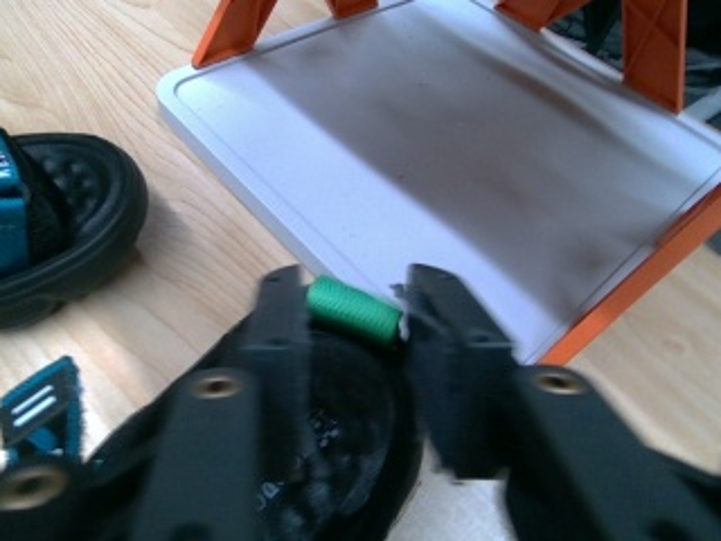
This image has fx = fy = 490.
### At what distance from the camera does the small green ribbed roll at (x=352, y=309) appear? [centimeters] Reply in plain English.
Seen from the camera, the small green ribbed roll at (x=352, y=309) lies at a depth of 10.8 centimeters.

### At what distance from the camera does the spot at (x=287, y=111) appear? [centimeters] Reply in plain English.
Seen from the camera, the spot at (x=287, y=111) lies at a depth of 26.4 centimeters.

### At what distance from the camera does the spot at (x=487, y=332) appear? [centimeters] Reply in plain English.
Seen from the camera, the spot at (x=487, y=332) lies at a depth of 8.1 centimeters.

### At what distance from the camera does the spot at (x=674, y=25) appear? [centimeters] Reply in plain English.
Seen from the camera, the spot at (x=674, y=25) lies at a depth of 29.2 centimeters.

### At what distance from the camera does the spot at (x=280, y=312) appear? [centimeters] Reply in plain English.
Seen from the camera, the spot at (x=280, y=312) lies at a depth of 8.6 centimeters.

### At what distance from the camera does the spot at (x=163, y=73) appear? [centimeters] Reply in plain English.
Seen from the camera, the spot at (x=163, y=73) lies at a depth of 27.9 centimeters.

